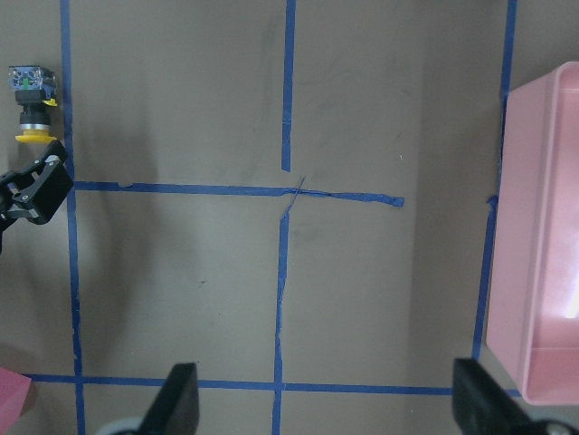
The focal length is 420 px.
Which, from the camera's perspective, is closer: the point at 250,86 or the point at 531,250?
the point at 531,250

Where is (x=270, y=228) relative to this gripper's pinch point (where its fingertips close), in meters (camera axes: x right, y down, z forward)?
(-0.035, -0.047, 0.320)

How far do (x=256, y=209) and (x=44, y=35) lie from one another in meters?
0.294

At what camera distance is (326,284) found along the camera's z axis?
49.0cm

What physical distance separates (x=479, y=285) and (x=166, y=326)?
1.219ft

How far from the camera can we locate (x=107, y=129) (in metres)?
0.464

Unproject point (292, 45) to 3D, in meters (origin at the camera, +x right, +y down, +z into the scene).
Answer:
(0.002, -0.185, 0.449)

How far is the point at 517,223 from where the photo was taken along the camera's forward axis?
42.6 centimetres

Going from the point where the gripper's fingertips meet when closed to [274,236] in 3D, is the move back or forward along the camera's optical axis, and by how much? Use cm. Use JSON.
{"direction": "forward", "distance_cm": 32.2}

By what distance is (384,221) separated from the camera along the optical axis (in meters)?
0.478

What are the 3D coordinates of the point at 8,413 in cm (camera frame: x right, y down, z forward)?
(-32.1, 22.2, 47.5)

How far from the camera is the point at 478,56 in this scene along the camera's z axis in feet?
1.475

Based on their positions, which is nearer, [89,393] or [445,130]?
[445,130]

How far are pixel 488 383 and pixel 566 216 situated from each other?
0.436m

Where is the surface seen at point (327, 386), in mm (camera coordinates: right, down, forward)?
(45, 203, 511)

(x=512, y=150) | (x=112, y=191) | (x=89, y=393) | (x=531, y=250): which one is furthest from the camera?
(x=89, y=393)

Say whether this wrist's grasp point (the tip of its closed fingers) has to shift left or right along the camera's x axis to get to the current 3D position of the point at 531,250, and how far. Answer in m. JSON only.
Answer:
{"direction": "right", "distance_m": 0.215}

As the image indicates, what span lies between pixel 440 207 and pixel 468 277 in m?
0.090

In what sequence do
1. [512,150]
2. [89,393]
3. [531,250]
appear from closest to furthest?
[531,250] < [512,150] < [89,393]

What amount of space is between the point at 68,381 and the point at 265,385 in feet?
0.791

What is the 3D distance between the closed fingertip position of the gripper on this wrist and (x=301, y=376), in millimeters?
373

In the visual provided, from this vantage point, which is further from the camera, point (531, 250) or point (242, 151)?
point (242, 151)

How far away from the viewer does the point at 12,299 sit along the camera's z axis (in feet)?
1.628

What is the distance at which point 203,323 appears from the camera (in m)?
0.499

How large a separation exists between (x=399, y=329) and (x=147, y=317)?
299 millimetres

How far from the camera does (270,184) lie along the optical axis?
472mm

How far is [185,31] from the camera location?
44.7 cm
